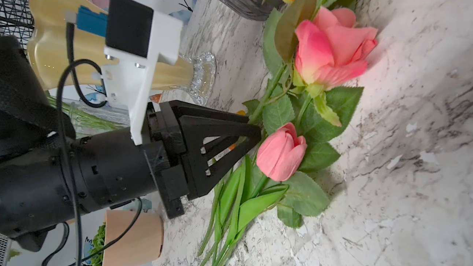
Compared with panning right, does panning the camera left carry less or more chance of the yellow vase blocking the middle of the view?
More
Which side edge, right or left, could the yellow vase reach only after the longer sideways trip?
Right
